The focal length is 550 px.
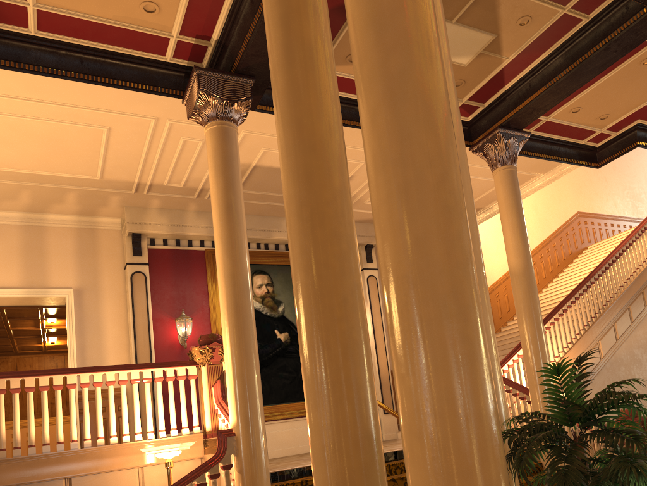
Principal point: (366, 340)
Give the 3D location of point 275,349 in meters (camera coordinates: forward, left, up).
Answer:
(11.03, 1.84, -0.17)

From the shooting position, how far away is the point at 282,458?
9.94m

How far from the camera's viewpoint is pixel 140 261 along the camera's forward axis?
10004 millimetres

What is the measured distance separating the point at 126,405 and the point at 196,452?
0.97m

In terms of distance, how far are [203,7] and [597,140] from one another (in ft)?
22.8

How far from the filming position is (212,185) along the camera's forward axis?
19.4 feet

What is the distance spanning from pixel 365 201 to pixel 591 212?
9.52m

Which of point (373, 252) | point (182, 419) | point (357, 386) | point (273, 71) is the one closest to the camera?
point (357, 386)

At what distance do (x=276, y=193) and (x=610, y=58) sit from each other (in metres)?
5.79

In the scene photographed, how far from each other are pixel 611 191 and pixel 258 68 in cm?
1520

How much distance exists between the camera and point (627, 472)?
1.84 meters

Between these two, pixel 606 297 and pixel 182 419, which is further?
pixel 606 297

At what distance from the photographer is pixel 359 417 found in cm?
253

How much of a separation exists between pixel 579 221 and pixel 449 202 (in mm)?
16454

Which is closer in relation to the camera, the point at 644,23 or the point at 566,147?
the point at 644,23

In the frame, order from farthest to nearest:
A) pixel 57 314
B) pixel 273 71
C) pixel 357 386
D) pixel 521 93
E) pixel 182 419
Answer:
pixel 57 314
pixel 521 93
pixel 182 419
pixel 273 71
pixel 357 386

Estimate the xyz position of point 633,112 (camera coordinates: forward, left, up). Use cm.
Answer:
(872, -418, 362)

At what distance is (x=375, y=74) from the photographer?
2.01 meters

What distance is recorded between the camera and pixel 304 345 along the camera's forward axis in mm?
2628

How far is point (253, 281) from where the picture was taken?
1108cm

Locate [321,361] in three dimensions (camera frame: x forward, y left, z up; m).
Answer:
(2.56, 0.21, -0.09)

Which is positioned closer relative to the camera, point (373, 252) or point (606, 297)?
point (606, 297)

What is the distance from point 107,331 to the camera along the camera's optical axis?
32.3 feet
